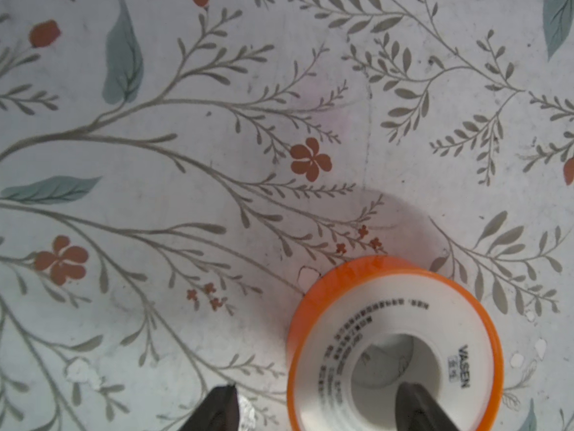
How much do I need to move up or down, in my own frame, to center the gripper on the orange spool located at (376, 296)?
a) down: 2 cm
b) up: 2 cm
b) up: 2 cm
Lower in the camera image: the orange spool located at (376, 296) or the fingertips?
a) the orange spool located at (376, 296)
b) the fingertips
b) the fingertips
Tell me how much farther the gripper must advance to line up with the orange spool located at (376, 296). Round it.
2 cm.
